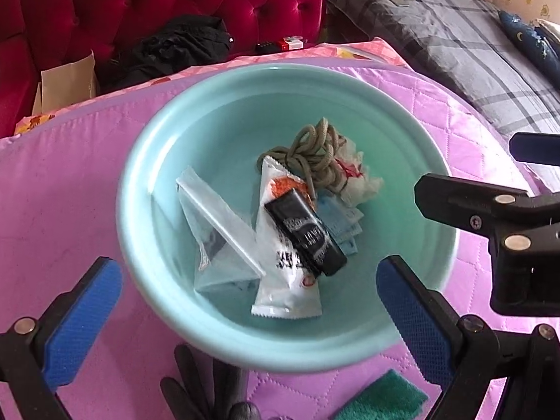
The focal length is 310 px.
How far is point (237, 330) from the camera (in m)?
0.181
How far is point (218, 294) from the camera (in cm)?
23.8
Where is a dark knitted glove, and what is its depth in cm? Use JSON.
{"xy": [225, 409], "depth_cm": 17.8}
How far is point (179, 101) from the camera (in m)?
0.266
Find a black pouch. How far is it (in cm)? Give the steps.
Pixel: (305, 230)
Edge pixels: (291, 244), (322, 223)
Size in pixels = sqrt((322 - 291)**2 + (244 - 223)**2) = 37 px
Real size ~ 3.0 cm
Depth = focal length * real size / size in pixels = 310 * 3.0 / 37 = 25.1 cm
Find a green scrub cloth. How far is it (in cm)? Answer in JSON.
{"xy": [379, 412], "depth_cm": 18.6}
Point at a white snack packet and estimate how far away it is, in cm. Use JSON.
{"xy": [287, 275], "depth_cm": 22.2}
